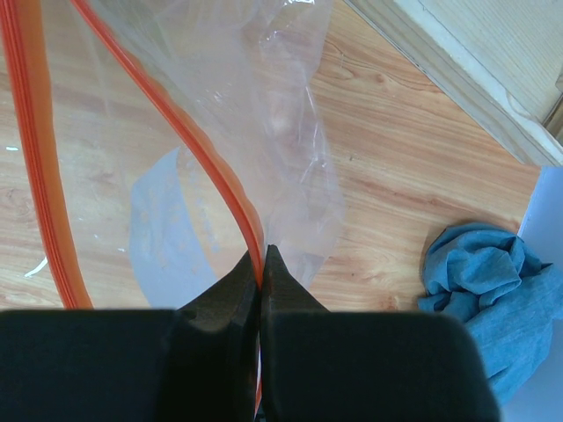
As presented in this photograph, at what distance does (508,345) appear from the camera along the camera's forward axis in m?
0.371

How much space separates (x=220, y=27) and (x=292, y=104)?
0.097m

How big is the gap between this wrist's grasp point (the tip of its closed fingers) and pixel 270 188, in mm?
218

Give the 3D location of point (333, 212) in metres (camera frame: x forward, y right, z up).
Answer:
(0.382, 0.061, -0.004)

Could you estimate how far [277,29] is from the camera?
0.328m

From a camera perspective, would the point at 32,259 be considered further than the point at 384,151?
No

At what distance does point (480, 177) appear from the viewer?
421 mm

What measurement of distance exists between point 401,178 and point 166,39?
28.3cm

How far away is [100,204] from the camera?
12.54 inches

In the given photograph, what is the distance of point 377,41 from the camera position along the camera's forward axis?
353 millimetres

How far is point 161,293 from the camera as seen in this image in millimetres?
351

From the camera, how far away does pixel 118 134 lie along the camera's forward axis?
1.018 feet

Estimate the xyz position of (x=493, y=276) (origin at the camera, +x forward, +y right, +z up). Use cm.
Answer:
(37.2, 23.5, -7.4)

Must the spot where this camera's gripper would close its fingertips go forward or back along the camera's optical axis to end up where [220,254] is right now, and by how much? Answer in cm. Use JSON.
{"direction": "forward", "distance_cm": 20.9}

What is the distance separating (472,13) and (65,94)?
16.46 inches

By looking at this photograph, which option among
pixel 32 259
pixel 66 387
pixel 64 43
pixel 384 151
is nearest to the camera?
pixel 66 387

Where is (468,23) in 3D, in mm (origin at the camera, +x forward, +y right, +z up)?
(369, 207, 202)

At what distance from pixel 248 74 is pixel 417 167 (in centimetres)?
21.7

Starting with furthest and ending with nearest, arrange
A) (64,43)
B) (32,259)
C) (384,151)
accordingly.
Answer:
1. (384,151)
2. (32,259)
3. (64,43)

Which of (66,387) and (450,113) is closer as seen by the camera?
(66,387)

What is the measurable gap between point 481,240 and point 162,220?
357 mm

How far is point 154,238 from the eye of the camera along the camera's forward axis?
1.110 feet

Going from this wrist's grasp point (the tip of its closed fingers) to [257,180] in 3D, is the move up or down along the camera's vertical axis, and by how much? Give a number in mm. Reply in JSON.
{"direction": "up", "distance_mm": 49}

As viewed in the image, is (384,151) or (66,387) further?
(384,151)

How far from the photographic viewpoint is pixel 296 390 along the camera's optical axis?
0.095 ft

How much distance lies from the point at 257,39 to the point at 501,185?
0.349 m

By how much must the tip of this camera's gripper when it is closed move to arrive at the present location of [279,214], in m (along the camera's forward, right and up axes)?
(0.220, 0.007, 0.014)
